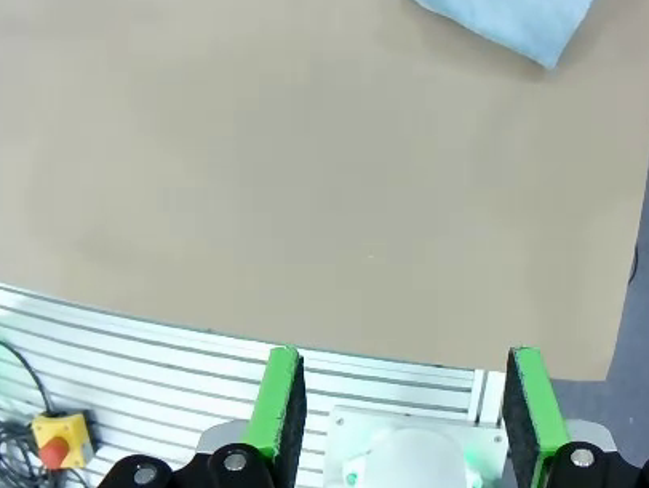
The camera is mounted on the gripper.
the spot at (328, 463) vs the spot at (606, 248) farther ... The spot at (328, 463)
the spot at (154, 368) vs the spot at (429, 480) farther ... The spot at (154, 368)
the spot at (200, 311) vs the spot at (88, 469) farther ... The spot at (88, 469)
